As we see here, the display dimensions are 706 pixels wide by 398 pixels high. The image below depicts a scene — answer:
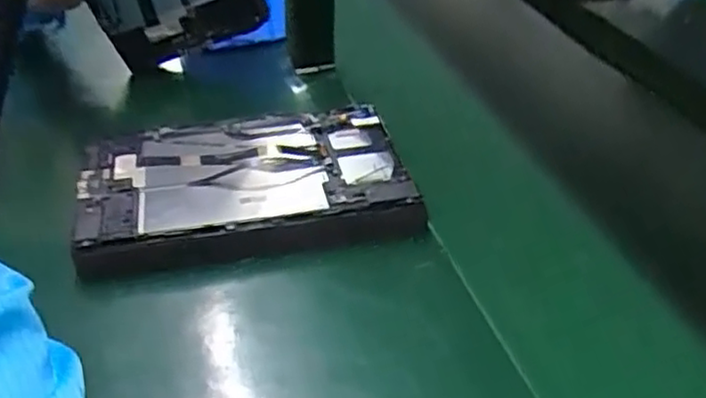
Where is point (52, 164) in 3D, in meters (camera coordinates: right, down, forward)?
(-0.325, -0.037, 0.744)

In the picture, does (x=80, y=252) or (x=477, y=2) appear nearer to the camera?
(x=80, y=252)

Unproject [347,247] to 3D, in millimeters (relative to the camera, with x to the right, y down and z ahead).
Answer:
(-4, 34, 490)

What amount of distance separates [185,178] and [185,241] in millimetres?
70

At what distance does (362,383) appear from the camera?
1.298 ft

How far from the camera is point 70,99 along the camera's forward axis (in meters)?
0.713

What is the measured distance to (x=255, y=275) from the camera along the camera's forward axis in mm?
474

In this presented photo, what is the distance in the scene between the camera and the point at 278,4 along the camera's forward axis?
2.419ft

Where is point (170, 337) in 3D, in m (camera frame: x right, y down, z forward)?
(-0.113, 0.085, 0.424)

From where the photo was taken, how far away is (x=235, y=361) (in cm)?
40.7

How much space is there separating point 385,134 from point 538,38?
1.498ft

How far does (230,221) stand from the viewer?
1.570 feet

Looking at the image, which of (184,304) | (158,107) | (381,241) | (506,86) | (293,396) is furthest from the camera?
(506,86)

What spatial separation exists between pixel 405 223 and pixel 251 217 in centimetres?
10.9

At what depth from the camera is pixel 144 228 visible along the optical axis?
473 mm

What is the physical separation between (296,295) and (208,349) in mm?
69

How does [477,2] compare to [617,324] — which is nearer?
[617,324]

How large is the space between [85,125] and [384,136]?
1.123 feet

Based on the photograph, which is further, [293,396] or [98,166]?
[98,166]

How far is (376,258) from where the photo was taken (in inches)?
19.02

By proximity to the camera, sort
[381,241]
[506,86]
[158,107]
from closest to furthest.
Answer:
[381,241] → [158,107] → [506,86]

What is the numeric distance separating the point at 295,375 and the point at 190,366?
6.3cm

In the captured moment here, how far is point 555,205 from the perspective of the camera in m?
0.643
